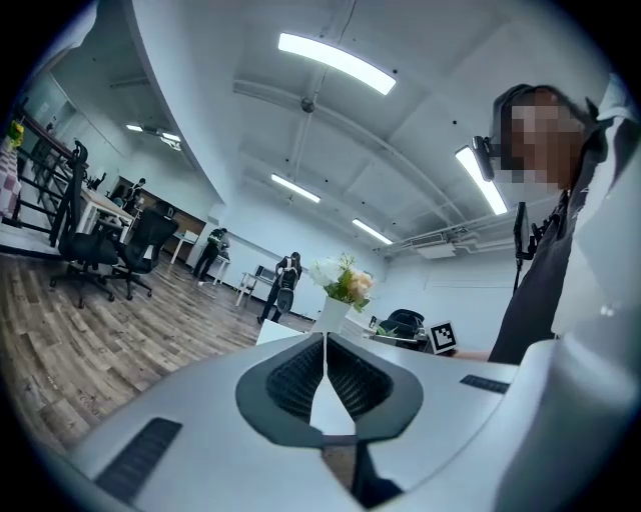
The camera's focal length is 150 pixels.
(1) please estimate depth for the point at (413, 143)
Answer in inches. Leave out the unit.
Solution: 73.8
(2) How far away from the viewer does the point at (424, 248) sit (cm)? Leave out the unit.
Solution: 348.3
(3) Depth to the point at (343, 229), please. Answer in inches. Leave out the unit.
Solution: 190.3
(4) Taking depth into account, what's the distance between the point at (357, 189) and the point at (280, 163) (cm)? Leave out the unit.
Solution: 201.4
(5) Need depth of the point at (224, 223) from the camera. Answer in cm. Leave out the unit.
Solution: 400.1
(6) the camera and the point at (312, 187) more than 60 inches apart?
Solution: yes
